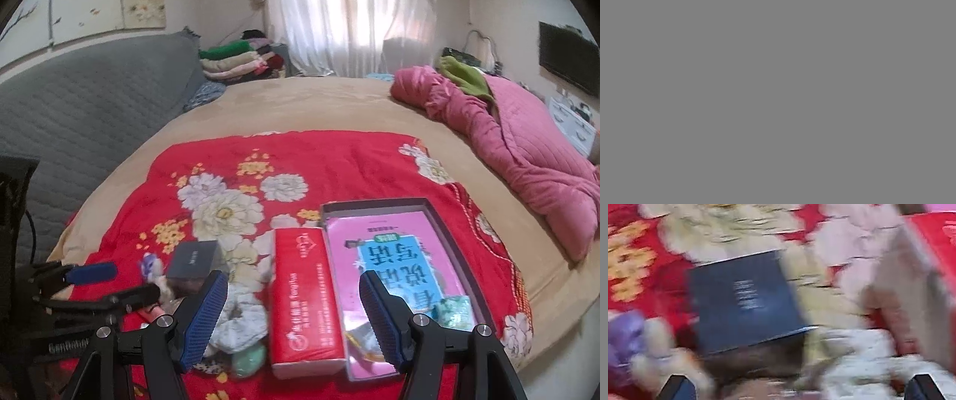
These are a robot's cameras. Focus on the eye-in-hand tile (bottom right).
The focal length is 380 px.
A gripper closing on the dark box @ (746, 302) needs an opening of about 0.07 m.
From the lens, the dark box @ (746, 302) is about 0.25 m away.
